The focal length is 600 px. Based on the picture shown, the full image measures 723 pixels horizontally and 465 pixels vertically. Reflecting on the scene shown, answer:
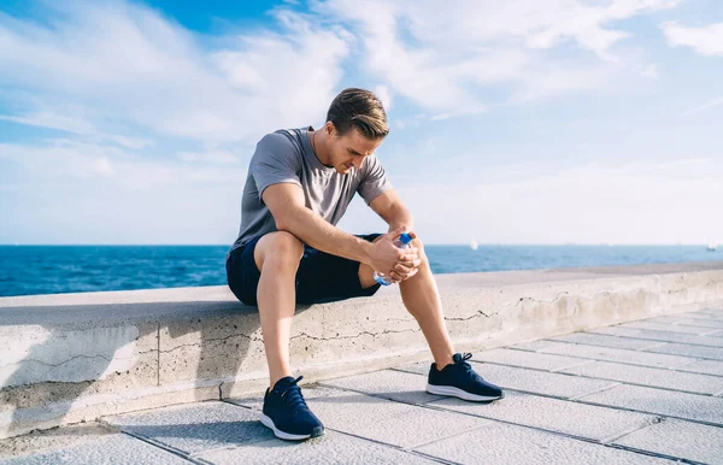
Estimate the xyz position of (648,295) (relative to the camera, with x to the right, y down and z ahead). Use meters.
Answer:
(2.75, 0.61, 5.75)

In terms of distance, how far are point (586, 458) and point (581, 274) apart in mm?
4611

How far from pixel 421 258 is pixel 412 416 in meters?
0.68

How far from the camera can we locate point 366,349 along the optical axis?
3.28 metres

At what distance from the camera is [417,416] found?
2.38m

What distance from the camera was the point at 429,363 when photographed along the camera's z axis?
3.50m

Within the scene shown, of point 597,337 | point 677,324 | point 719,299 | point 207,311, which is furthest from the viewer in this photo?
point 719,299

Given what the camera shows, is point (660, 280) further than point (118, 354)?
Yes

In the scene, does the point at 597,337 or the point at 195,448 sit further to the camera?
the point at 597,337

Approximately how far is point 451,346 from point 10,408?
178 cm

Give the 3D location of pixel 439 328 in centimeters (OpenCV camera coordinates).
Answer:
(35, 44, 273)

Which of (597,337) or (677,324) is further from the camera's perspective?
(677,324)

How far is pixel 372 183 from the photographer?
3.02m

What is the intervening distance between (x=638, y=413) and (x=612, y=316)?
298 centimetres

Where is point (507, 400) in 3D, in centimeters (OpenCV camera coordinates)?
(64, 73, 262)

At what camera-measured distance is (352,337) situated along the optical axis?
3.21 meters

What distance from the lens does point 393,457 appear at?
188 centimetres

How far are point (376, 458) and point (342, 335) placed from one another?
4.32 ft

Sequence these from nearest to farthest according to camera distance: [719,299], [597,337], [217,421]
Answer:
[217,421]
[597,337]
[719,299]

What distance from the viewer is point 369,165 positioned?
9.78ft

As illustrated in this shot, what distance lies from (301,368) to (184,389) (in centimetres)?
60

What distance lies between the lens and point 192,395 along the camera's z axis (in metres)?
2.60

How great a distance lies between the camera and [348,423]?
228 cm
